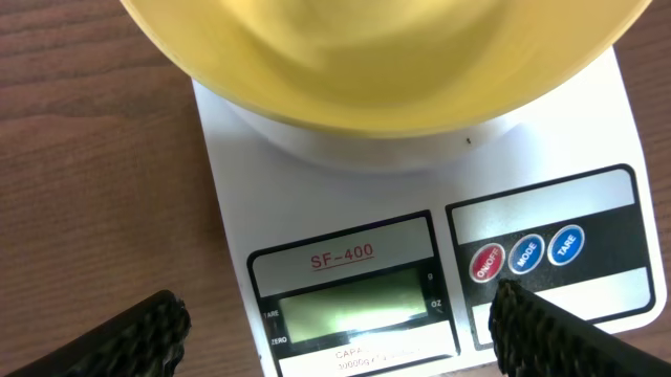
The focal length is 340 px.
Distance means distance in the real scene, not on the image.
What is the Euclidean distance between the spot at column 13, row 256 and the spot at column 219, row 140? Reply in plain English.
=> The straight-line distance between the spot at column 13, row 256 and the spot at column 219, row 140 is 0.112 meters.
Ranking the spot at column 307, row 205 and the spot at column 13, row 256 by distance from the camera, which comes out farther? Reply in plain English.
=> Between the spot at column 307, row 205 and the spot at column 13, row 256, the object deeper in the scene is the spot at column 13, row 256.
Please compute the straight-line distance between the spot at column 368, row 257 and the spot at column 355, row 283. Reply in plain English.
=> The spot at column 355, row 283 lies at a distance from the spot at column 368, row 257 of about 0.011 meters.
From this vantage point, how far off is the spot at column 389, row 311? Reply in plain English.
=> The camera is separated from the spot at column 389, row 311 by 0.124 meters.
